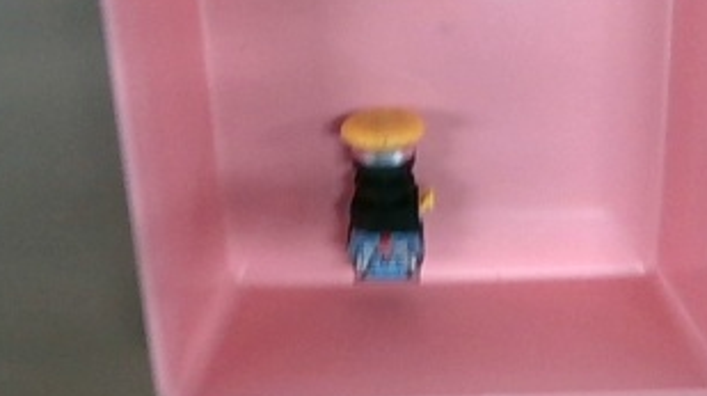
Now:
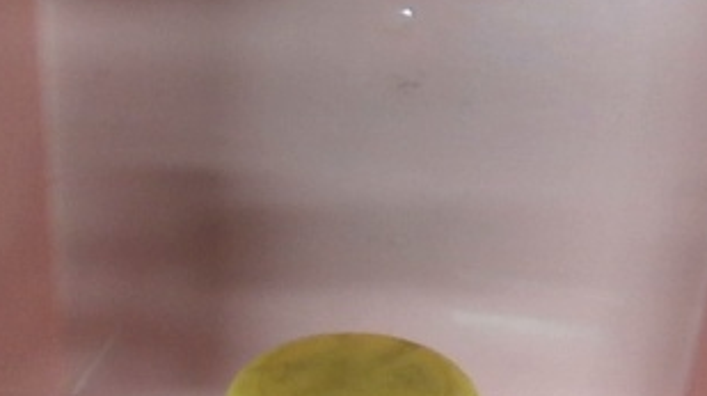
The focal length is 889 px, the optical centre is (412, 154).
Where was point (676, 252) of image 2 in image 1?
[639, 123]
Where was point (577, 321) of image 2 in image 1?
[579, 181]
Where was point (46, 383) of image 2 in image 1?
[219, 271]
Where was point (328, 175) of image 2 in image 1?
[399, 99]
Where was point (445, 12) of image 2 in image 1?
out of view
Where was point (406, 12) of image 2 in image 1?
out of view
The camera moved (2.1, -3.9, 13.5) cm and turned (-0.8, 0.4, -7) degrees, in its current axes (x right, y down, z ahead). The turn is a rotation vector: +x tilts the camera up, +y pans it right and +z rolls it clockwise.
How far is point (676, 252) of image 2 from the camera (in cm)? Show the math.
In image 1: (639, 123)
Lens distortion: small
Without the rotation = (639, 123) rotated by (0.8, -0.4, 7) degrees = (635, 138)
Parallax in y = 138 - 252 = -114 px
Pixels from centre = 138 - 154 = -16 px
Depth = (focal length × move down - pixels from centre × move ahead) / parallax = (889 × (-3.9) - (-16) × 13.5) / (-114) = (-3467.1 - (-216)) / (-114) = -3251.1 / (-114) = 28.5 cm
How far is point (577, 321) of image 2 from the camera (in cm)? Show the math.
In image 1: (579, 181)
Lens distortion: small
Without the rotation = (579, 181) rotated by (0.8, -0.4, 7) degrees = (569, 188)
Parallax in y = 188 - 321 = -133 px
Pixels from centre = 188 - 154 = 34 px
Depth = (focal length × move down - pixels from centre × move ahead) / parallax = (889 × (-3.9) - 34 × 13.5) / (-133) = (-3467.1 - 459) / (-133) = -3926.1 / (-133) = 29.5 cm
